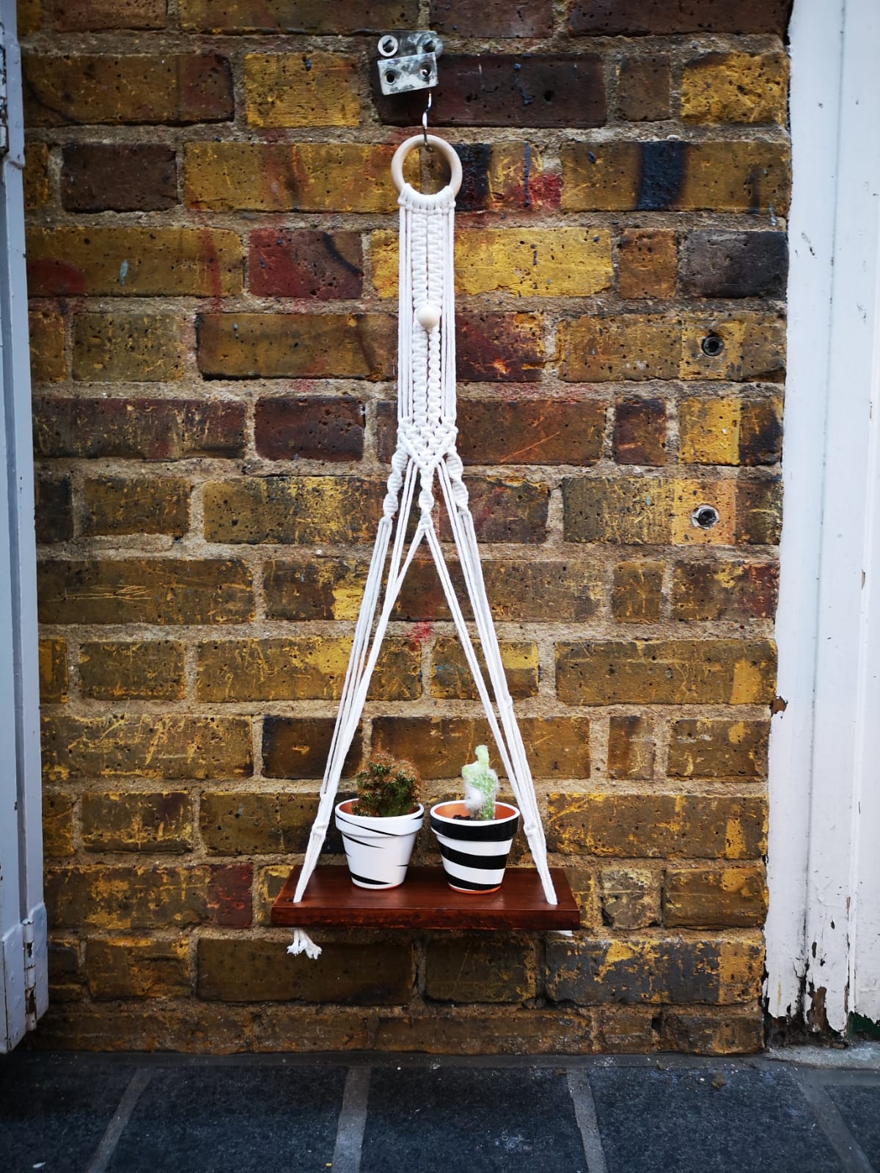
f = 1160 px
Depth to the yellow brick at (301, 89), please. [meters] Just the number. 1.05
Depth estimate for the black and white striped pot at (474, 844), please. [meters] Just the number. 1.00
What's the straight distance from the yellow brick at (301, 89) over to the weathered brick at (513, 261), in meters? Just the number. 0.25
The macrame plant hanger at (428, 472) is less than 0.6m from camera, true? Nope
What's the camera's distance to the white plant pot at (378, 844), in meters? Just the number. 1.00
